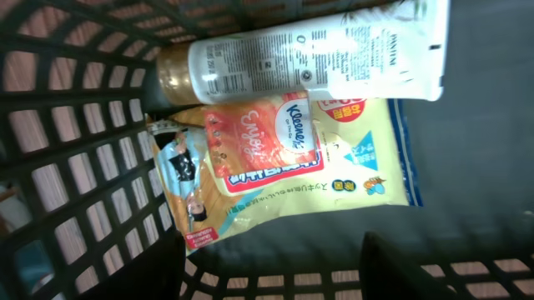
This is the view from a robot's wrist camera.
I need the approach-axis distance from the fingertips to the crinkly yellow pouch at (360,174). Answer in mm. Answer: 122mm
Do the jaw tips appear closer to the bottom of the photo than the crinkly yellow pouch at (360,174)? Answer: yes
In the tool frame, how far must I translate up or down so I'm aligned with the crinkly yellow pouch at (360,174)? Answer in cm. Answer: down by 4.4cm
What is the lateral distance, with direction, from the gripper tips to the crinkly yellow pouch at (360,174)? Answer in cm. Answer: right by 7.7cm
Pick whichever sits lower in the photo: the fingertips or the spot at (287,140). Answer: the fingertips
